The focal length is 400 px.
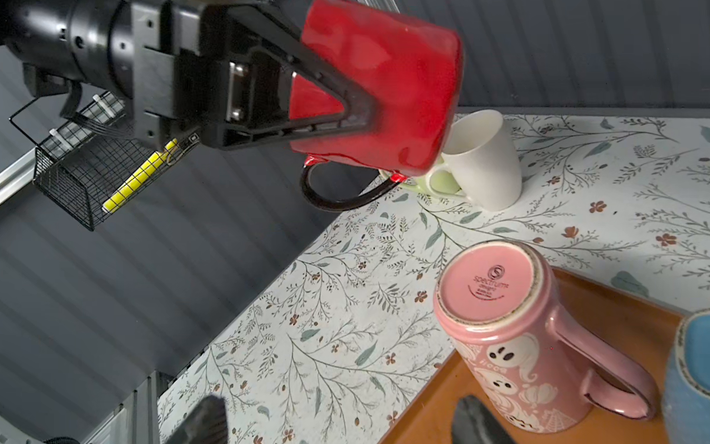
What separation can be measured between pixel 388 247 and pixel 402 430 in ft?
0.837

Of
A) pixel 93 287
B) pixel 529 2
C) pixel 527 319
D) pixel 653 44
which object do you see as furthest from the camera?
pixel 93 287

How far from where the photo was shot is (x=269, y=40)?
0.177 m

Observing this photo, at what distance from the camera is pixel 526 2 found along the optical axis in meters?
0.539

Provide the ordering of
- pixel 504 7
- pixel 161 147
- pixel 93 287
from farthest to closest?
pixel 93 287 → pixel 504 7 → pixel 161 147

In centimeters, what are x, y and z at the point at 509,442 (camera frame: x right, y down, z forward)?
(3.0, 4.0, 8.1)

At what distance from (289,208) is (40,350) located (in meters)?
0.456

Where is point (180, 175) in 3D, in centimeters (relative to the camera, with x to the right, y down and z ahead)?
(-30.1, -7.6, 66.7)

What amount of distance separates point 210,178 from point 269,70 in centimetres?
53.7

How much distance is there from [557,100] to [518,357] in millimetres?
490

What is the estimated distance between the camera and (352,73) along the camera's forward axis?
194 mm

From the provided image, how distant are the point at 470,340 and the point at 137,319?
624 millimetres

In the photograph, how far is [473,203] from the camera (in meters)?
0.533

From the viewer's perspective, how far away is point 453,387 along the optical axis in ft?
1.260

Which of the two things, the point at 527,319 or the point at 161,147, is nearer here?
the point at 161,147

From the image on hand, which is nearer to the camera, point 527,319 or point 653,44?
point 527,319

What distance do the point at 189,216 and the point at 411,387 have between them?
0.475m

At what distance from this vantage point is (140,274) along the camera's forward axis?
67.5cm

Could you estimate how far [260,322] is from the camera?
64.2 centimetres

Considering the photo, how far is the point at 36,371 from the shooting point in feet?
2.088

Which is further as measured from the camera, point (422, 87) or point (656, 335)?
point (656, 335)

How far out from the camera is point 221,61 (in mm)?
179

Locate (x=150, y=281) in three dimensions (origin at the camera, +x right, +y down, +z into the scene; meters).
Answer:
(-0.357, 0.096, 0.687)
